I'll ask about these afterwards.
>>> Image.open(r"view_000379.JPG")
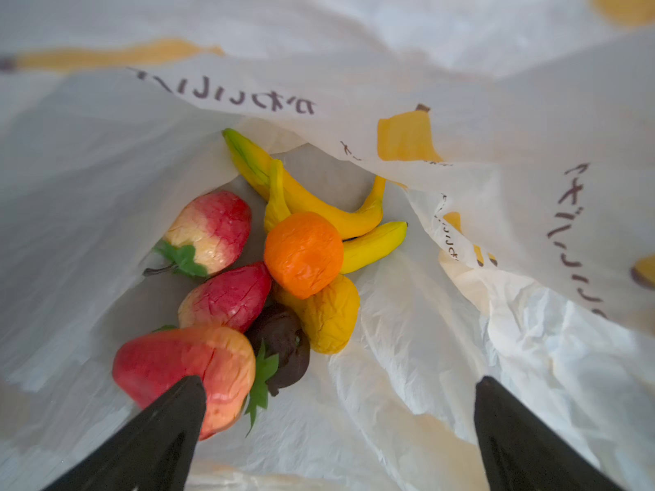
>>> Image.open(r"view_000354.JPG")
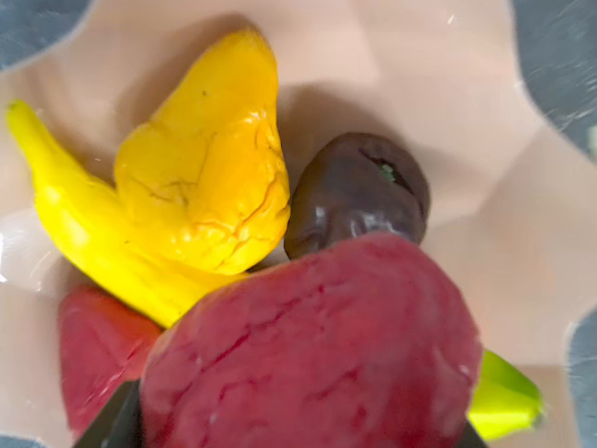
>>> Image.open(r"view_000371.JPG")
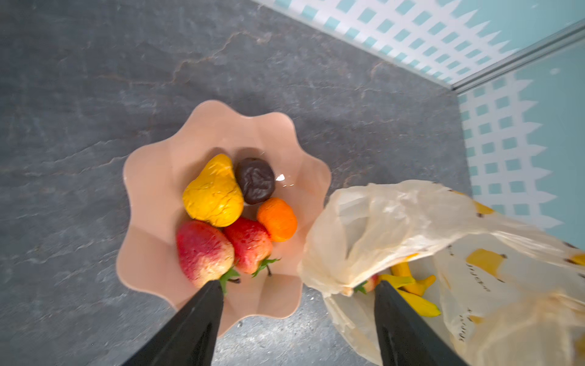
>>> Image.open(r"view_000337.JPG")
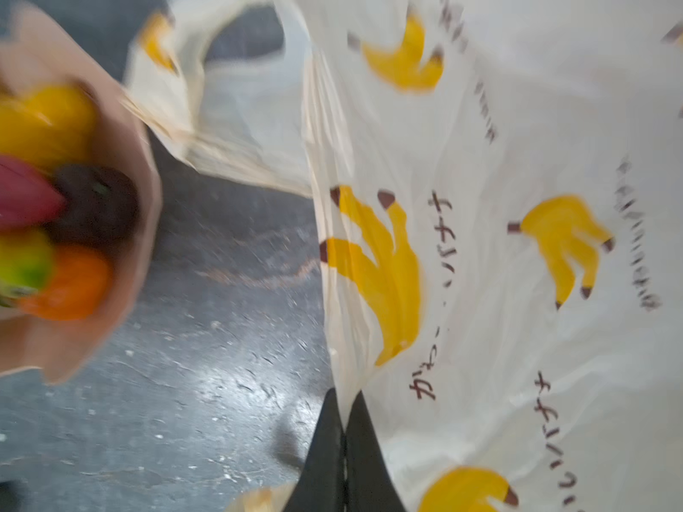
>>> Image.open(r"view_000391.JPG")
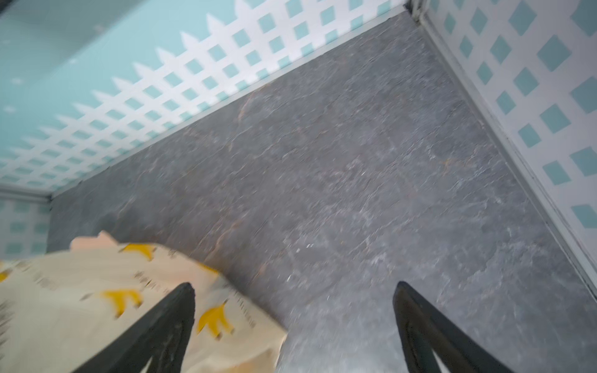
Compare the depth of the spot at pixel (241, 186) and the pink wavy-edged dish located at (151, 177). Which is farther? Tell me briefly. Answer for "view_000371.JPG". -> The spot at pixel (241, 186) is deeper.
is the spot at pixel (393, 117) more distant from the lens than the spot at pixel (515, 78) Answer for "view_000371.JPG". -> no
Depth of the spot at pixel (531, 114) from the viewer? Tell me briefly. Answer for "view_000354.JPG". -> Roughly 16.1 centimetres.
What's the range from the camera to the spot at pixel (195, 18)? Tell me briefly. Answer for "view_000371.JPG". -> I'd estimate 31.2 centimetres.
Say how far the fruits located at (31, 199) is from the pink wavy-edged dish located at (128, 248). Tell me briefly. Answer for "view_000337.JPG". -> Around 7.5 centimetres.
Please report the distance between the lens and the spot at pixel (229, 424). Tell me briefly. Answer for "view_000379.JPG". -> I'd say 15.9 centimetres.
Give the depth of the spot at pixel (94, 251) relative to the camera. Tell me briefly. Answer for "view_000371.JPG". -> I'd say 22.4 centimetres.
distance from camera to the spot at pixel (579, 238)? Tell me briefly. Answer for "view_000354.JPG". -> It's 17.1 centimetres away.
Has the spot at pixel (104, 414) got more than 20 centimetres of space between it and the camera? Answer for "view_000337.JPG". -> yes
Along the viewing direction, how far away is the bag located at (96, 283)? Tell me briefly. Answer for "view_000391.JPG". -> Around 26.8 centimetres.
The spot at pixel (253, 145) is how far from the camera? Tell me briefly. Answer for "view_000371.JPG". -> Roughly 29.8 centimetres from the viewpoint.
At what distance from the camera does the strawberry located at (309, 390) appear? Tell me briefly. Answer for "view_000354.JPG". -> The camera is 7.4 centimetres from the strawberry located at (309, 390).
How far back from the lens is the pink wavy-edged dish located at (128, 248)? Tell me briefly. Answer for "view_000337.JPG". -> It's 24.5 centimetres away.
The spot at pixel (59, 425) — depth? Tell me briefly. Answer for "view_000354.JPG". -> I'd say 21.0 centimetres.
